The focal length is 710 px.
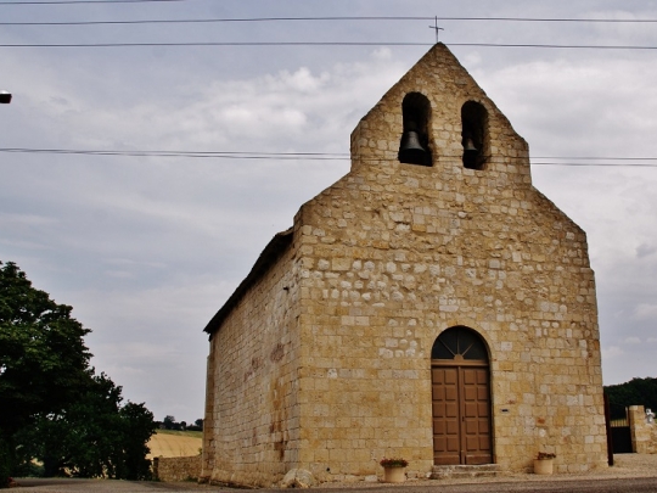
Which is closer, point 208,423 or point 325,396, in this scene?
point 325,396

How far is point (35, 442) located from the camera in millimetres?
41780

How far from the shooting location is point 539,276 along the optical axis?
15.4 meters

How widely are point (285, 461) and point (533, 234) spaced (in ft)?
23.9

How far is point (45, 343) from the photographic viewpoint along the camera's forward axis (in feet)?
88.5

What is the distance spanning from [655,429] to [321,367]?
14601 mm

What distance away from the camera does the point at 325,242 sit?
14.1m

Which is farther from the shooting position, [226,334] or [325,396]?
[226,334]

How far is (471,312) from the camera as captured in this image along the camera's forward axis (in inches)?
577

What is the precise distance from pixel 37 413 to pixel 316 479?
1880 cm

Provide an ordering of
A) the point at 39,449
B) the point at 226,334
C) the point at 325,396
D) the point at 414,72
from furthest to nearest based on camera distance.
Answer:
the point at 39,449 → the point at 226,334 → the point at 414,72 → the point at 325,396

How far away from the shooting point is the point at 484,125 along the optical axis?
16.3m

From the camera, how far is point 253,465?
17.1 meters

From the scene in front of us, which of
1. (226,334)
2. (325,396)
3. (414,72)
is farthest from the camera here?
(226,334)

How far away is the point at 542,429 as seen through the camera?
1442cm

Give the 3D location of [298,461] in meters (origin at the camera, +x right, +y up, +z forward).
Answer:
(-0.54, -3.93, 12.92)

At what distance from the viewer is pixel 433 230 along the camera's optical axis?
14.9 meters

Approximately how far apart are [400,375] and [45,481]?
23.5 metres

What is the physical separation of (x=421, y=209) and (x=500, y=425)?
4.74 meters

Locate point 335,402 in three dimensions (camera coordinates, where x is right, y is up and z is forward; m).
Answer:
(0.13, -2.94, 13.35)

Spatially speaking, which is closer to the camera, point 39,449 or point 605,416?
point 605,416

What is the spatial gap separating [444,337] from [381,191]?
3.33 meters

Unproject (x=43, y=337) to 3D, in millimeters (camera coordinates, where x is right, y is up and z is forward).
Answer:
(-10625, -3405, 26933)
